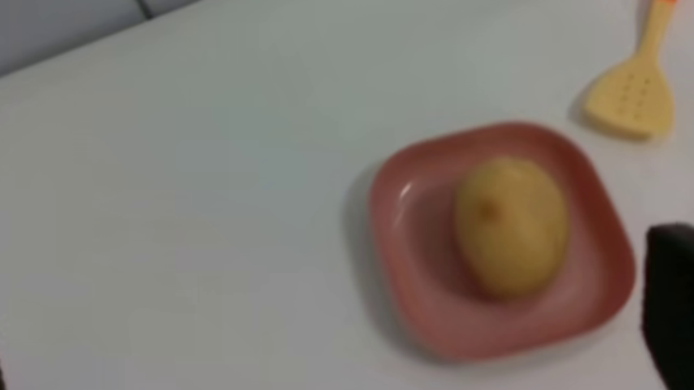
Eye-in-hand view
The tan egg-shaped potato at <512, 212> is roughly 6.1 centimeters across.
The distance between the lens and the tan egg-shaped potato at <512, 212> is 41.7 centimeters.
